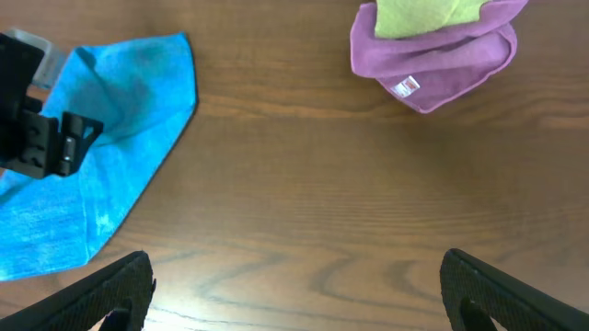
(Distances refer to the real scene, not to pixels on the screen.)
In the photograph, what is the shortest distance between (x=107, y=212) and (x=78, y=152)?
0.329ft

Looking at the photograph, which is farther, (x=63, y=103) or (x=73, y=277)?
(x=63, y=103)

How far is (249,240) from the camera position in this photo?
37.5cm

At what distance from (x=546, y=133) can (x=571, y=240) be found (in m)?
0.140

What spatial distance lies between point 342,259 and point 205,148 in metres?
0.229

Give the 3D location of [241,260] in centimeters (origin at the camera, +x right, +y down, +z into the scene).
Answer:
(-6.2, 12.0, 37.0)

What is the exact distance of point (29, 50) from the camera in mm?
263

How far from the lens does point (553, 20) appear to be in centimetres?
43.8

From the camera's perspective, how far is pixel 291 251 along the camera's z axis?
1.219 ft

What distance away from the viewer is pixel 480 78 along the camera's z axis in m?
0.404

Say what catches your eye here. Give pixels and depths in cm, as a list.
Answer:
- cloth (111, 194): 38.4 cm

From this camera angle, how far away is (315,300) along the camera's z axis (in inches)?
14.12

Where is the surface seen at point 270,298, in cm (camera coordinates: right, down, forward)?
(-2.6, 16.2, 36.0)

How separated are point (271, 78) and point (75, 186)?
299mm

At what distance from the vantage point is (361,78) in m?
0.422

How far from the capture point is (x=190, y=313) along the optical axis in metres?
0.357

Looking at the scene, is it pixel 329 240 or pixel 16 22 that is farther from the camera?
pixel 16 22

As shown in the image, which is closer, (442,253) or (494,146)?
(442,253)
